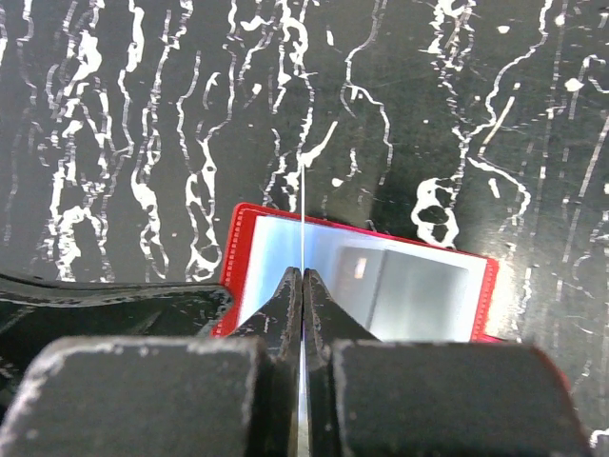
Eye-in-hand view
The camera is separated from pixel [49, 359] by 3 cm.
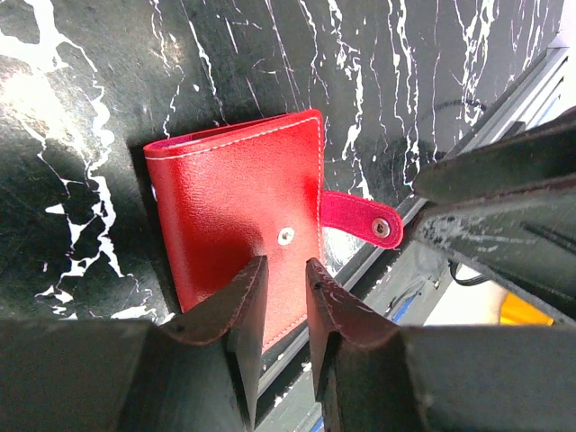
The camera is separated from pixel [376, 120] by 21 cm.
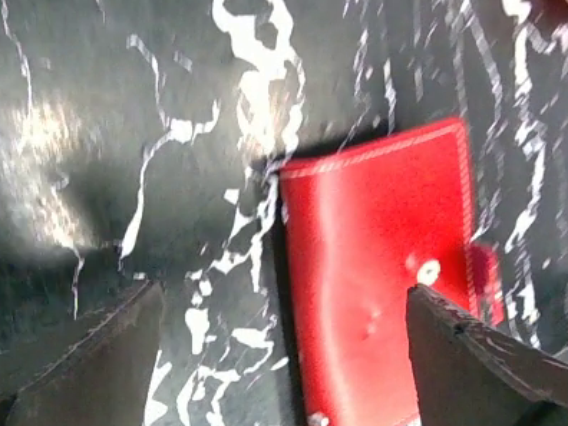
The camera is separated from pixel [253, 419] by 19 cm.
